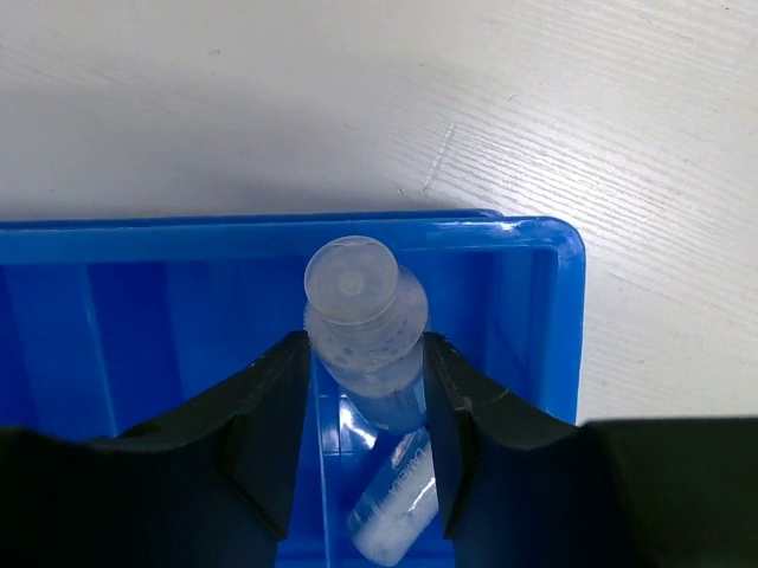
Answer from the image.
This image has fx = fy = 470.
forward distance from the fingertips along the tool axis to the blue tray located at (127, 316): 33 millimetres
the blue tray horizontal side vs hand: Left
